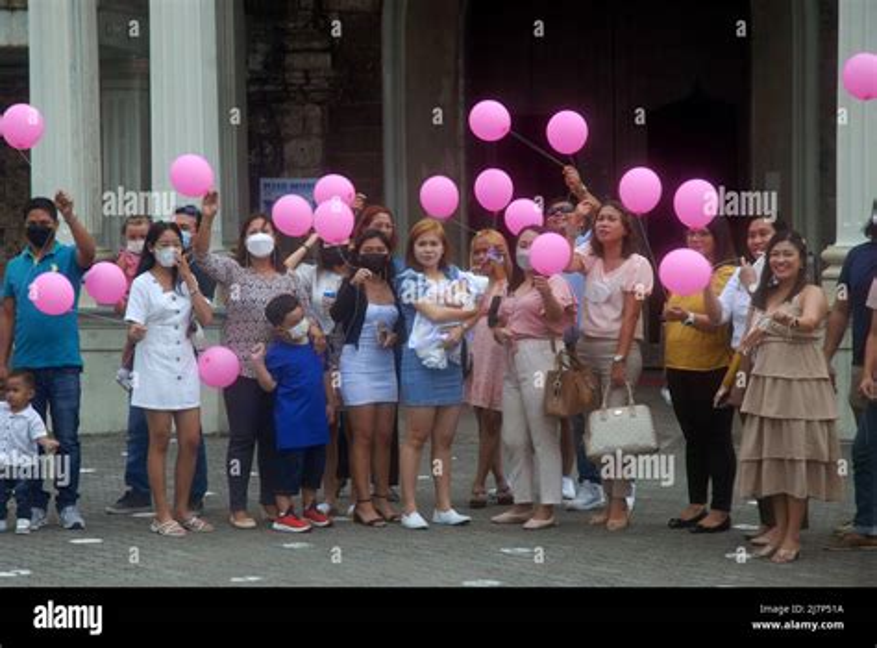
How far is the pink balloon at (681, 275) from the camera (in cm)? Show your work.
Opposite edges: (658, 272), (712, 272)
Real span: about 27.7 cm
Apparent span = 712 - 658 = 54 px
Focal length: about 2080 px
Depth = focal length * real span / apparent span = 2080 * 27.7 / 54 = 1067.0 cm
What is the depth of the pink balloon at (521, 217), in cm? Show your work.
Opposite edges: (503, 217), (543, 217)
Real span: about 23.3 cm
Apparent span = 543 - 503 = 40 px
Depth = focal length * real span / apparent span = 2080 * 23.3 / 40 = 1211.6 cm
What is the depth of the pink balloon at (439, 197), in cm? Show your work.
Opposite edges: (439, 175), (439, 220)
Real span: about 25.5 cm
Apparent span = 220 - 175 = 45 px
Depth = focal length * real span / apparent span = 2080 * 25.5 / 45 = 1178.7 cm
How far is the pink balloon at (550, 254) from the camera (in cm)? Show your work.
Opposite edges: (549, 231), (549, 276)
Real span: about 23.7 cm
Apparent span = 276 - 231 = 45 px
Depth = focal length * real span / apparent span = 2080 * 23.7 / 45 = 1095.5 cm
